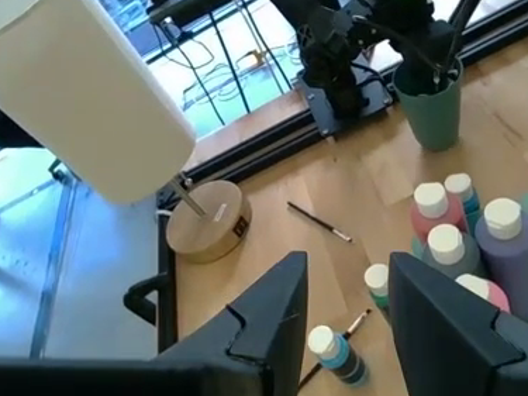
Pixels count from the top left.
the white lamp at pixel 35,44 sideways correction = left 0.26 m
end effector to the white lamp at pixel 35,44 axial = 0.35 m
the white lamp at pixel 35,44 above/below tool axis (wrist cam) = up 0.04 m
